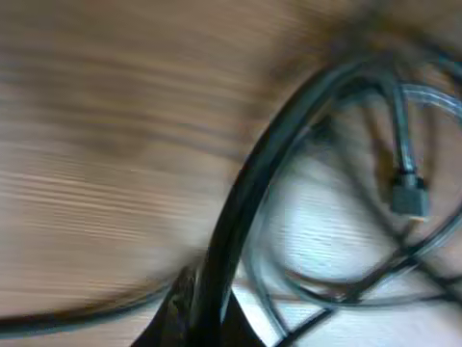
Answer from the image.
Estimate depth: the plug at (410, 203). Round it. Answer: The plug at (410, 203) sits about 15 cm away.
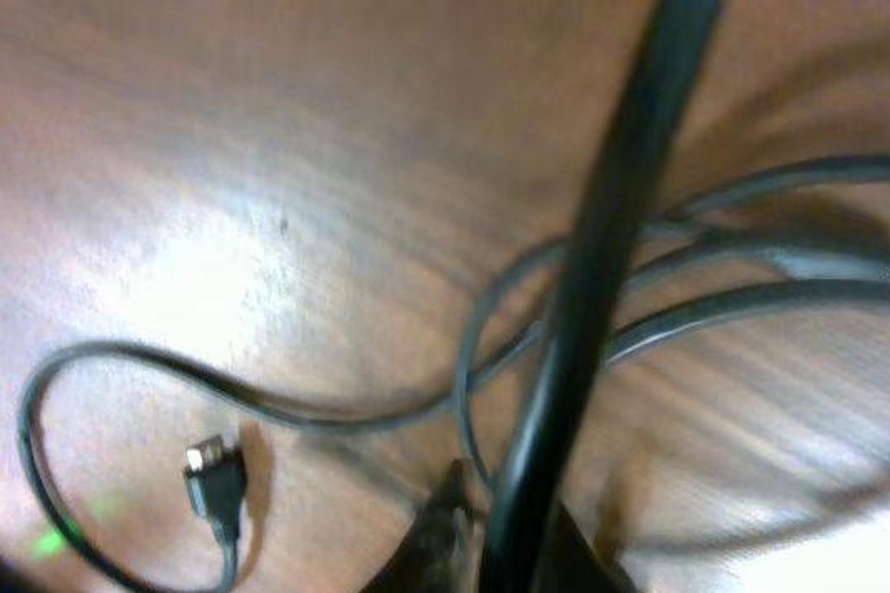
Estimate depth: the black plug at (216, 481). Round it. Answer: The black plug at (216, 481) sits about 23 cm away.
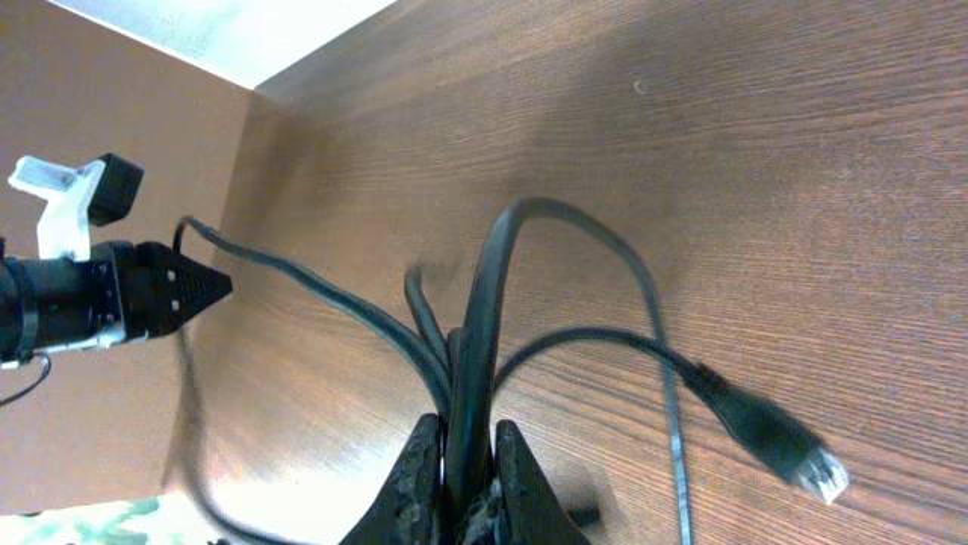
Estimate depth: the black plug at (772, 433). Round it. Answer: The black plug at (772, 433) sits about 24 cm away.
